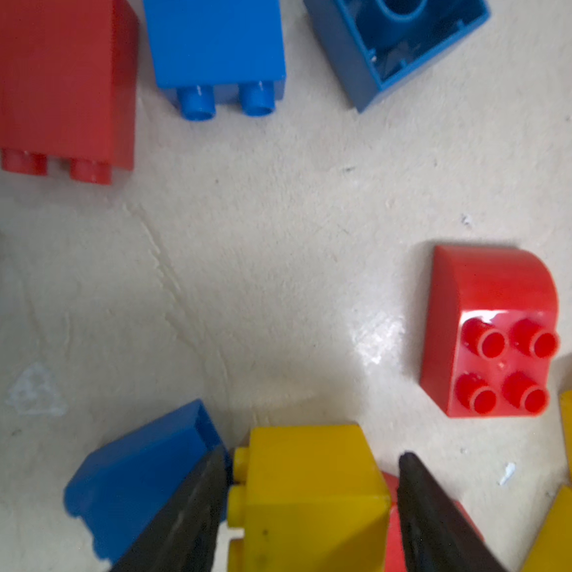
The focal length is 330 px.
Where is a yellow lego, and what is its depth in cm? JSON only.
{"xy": [305, 484], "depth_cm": 9.0}
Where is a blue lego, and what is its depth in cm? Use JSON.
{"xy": [142, 479], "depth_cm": 9.6}
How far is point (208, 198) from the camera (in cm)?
10.0
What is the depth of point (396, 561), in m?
0.111
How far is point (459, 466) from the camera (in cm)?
12.7
